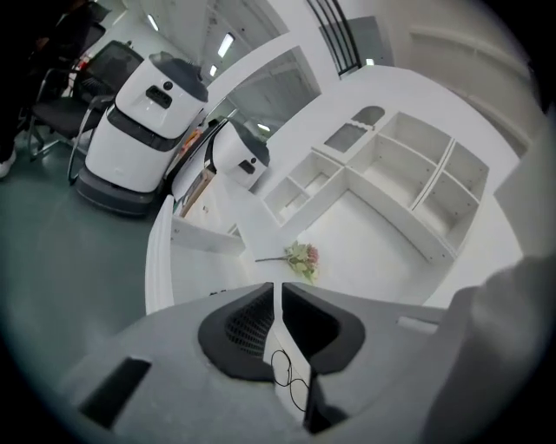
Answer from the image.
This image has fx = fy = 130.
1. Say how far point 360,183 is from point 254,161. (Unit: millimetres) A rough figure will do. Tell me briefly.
Best guess: 806 millimetres.
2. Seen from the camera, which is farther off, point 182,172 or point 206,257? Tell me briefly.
That would be point 182,172.
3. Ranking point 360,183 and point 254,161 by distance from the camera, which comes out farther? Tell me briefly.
I'd go with point 254,161.
